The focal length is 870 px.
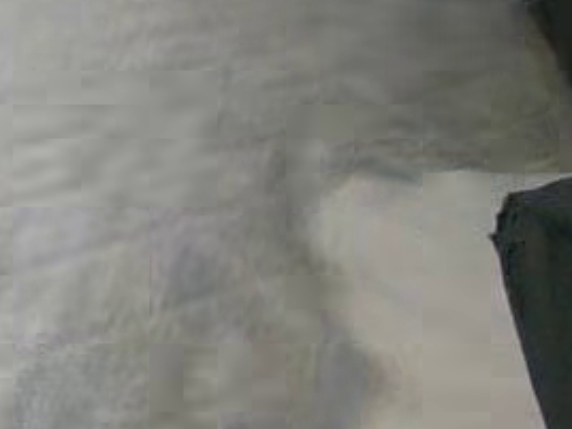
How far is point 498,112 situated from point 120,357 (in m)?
0.620

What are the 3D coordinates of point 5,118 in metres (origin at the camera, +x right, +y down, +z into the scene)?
(-0.303, -0.103, 0.905)

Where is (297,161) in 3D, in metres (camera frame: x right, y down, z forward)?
(0.010, -0.057, 0.928)

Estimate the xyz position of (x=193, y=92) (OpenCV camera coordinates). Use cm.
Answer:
(-11.0, -14.3, 101.7)

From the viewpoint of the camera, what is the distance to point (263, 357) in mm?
683

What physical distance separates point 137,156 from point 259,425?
0.355 m

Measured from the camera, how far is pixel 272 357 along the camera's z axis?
0.685 m

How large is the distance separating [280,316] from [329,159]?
0.861 feet

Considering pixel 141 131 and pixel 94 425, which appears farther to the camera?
pixel 141 131

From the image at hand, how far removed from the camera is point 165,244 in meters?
0.774

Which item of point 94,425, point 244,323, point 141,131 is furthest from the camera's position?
point 141,131

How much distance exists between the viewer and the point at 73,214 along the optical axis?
78.6cm

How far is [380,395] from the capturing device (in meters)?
0.506

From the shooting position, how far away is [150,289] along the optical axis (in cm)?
72.2

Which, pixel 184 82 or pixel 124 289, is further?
pixel 184 82

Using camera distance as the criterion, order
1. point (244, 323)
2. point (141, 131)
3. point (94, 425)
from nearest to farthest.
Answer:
1. point (94, 425)
2. point (244, 323)
3. point (141, 131)

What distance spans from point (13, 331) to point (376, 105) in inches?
21.99

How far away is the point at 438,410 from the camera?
47.8cm

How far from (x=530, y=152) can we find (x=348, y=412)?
572mm

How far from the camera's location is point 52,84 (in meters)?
0.985

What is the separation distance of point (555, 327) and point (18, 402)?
1.831 feet

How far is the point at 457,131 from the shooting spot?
1.033 metres
